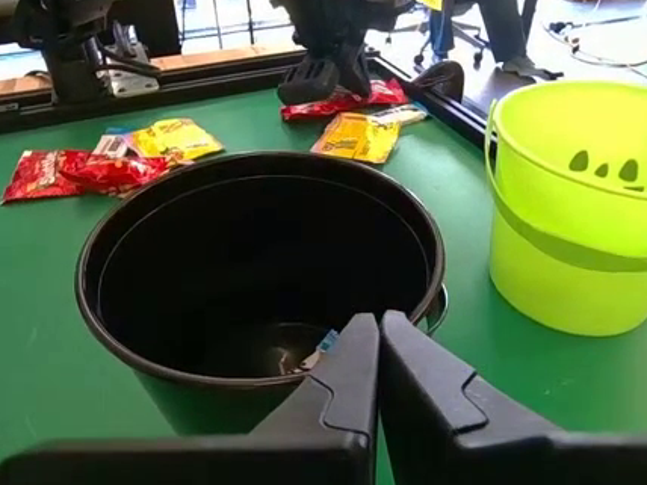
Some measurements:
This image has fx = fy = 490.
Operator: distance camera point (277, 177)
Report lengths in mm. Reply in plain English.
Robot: 271 mm from the camera.
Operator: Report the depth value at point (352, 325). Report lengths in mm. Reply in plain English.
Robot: About 94 mm from the camera.
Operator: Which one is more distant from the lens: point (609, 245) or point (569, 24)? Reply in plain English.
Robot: Looks like point (569, 24).
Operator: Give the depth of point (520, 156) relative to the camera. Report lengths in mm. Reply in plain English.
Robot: It's 257 mm away.
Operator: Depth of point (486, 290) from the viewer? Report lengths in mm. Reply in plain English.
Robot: Point (486, 290) sits about 339 mm away.
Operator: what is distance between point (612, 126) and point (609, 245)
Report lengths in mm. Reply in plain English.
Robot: roughly 134 mm
